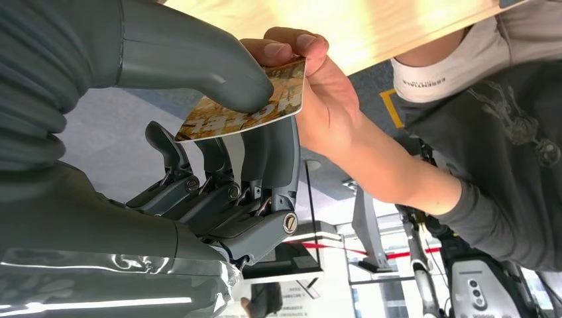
Q: camera to the spot at (415, 218) distance pls
Report lengths in meters. Roughly is fine. Digits only.
A: 2.2
